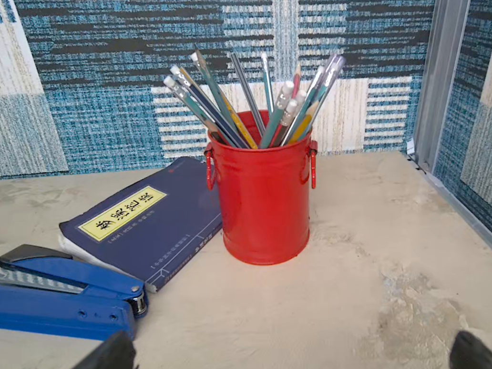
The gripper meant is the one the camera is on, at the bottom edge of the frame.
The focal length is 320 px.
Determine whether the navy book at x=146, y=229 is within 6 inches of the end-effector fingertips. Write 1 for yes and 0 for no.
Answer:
0
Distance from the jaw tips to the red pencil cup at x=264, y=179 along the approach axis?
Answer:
7.0 inches.
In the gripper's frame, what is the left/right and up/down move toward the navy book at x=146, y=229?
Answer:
Left 5.9 inches, down 4.5 inches.
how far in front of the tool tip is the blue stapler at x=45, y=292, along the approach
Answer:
4.8 inches.
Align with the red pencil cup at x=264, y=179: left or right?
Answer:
Left.
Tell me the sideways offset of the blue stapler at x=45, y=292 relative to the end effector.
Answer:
Left 7.3 inches.
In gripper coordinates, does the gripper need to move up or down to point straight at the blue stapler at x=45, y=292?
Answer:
Down.
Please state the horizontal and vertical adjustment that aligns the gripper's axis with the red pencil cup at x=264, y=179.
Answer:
Left 0.8 inches, down 1.5 inches.
